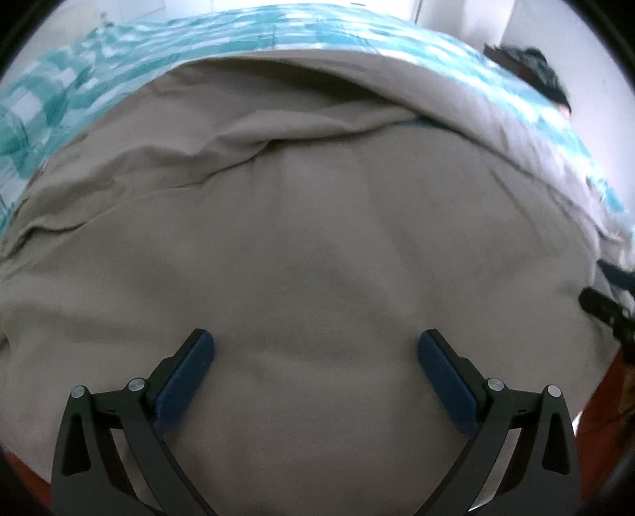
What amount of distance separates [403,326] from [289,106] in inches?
7.60

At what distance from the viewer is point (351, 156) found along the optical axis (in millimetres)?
144

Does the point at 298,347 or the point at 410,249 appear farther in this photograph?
the point at 410,249

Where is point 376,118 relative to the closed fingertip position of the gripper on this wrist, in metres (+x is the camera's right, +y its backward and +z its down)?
(0.050, -0.034, -0.148)

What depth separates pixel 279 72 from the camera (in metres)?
0.179

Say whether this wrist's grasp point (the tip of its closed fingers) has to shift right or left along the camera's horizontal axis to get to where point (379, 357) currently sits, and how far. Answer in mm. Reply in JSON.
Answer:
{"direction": "right", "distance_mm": 27}

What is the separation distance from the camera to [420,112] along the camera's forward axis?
16.8cm

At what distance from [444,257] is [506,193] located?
105mm

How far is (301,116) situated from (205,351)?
15.8 centimetres

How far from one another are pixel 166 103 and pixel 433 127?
0.920ft

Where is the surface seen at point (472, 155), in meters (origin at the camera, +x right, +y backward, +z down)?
(0.134, -0.160, -0.090)

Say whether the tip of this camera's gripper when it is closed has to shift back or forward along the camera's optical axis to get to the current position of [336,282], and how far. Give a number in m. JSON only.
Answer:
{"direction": "back", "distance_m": 0.030}

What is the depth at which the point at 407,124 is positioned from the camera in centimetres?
17.0

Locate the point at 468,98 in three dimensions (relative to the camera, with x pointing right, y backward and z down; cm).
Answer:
(16.7, -18.0, -17.7)

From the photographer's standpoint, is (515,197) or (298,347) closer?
(298,347)

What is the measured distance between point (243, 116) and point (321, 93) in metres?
0.073

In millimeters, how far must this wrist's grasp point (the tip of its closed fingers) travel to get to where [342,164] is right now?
96

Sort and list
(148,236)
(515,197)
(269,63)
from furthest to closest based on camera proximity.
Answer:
(269,63), (515,197), (148,236)

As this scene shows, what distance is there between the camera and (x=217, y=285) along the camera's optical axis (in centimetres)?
9.7

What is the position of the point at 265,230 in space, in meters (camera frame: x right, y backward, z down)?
(-0.023, -0.113, -0.015)

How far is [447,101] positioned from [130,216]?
280 mm

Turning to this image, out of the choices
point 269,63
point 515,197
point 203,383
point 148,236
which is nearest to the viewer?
point 203,383

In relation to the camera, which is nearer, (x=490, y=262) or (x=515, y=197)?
(x=490, y=262)

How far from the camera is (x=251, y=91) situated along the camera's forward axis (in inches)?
7.56

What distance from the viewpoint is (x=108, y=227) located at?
10.7 cm

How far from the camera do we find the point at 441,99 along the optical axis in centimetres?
17.2

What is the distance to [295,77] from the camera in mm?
181
